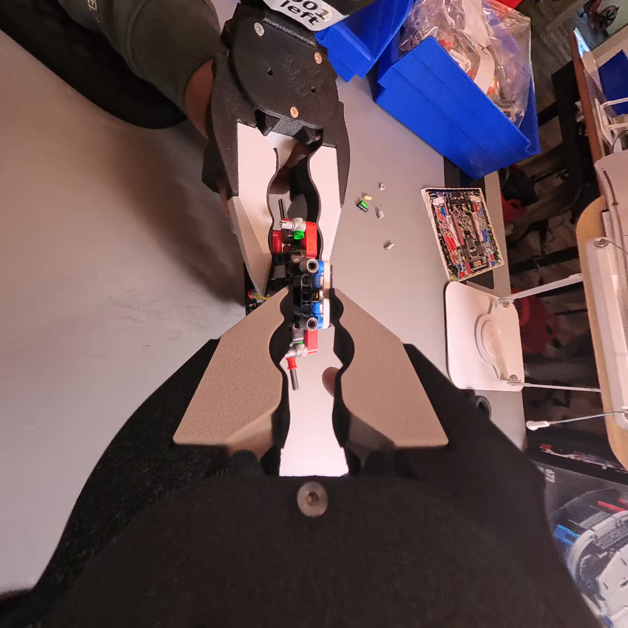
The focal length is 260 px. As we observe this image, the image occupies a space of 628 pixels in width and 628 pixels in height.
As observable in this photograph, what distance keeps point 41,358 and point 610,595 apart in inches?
25.46

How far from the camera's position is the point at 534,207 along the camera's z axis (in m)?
1.769

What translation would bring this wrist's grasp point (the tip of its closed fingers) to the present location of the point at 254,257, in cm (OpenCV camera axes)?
(-3.8, -2.2, 1.7)

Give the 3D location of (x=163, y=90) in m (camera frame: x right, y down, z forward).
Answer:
(-0.117, -0.173, 0.204)

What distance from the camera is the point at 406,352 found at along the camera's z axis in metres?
0.090

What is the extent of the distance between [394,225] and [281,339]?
33.7cm

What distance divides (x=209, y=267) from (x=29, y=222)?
12.1 centimetres

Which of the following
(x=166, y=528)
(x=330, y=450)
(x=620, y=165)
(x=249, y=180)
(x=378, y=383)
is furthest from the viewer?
(x=620, y=165)

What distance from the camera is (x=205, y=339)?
23.1 cm

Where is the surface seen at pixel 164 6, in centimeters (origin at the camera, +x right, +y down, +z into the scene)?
(-10.0, -20.5, 17.5)

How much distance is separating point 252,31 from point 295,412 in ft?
0.918

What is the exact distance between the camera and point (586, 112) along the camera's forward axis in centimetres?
132.4

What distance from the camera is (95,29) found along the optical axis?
0.207 m

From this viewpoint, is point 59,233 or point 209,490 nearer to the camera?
point 209,490

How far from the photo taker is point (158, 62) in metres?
0.188

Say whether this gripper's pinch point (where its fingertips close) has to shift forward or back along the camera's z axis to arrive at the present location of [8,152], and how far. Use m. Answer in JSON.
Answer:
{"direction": "forward", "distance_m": 0.033}

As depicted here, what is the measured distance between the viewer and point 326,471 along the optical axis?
267mm

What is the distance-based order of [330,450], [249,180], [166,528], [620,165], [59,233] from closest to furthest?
[166,528] < [249,180] < [59,233] < [330,450] < [620,165]

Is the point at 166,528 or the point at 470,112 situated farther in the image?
the point at 470,112

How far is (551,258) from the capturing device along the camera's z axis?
1.617 m

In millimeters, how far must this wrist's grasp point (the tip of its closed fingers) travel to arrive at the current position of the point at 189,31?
199

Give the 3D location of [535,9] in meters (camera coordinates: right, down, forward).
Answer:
(3.061, -4.198, 3.635)

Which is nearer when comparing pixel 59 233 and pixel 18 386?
pixel 18 386

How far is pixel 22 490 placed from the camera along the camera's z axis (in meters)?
0.163

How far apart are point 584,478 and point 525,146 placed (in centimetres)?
51.3

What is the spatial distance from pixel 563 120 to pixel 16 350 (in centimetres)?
237.1

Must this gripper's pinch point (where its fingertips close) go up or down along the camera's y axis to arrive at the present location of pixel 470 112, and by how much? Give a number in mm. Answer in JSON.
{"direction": "up", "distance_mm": 280}
